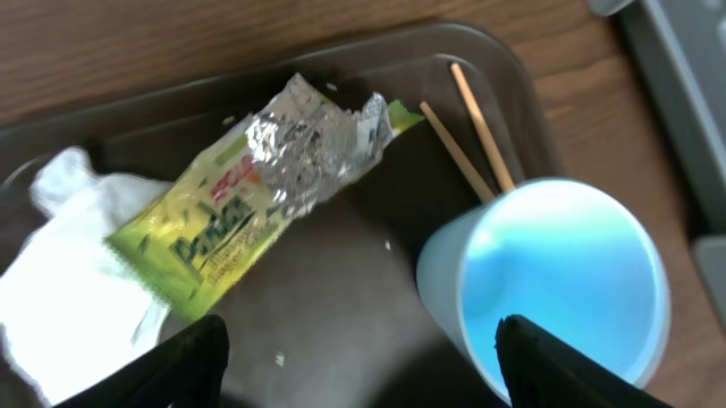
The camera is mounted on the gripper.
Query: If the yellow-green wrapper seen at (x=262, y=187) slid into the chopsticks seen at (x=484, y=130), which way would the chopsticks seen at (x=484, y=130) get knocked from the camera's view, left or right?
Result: right
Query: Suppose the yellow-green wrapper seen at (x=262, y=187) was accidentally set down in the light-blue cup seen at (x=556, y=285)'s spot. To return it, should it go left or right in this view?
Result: left
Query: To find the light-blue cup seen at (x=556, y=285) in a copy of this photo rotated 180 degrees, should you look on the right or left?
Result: left
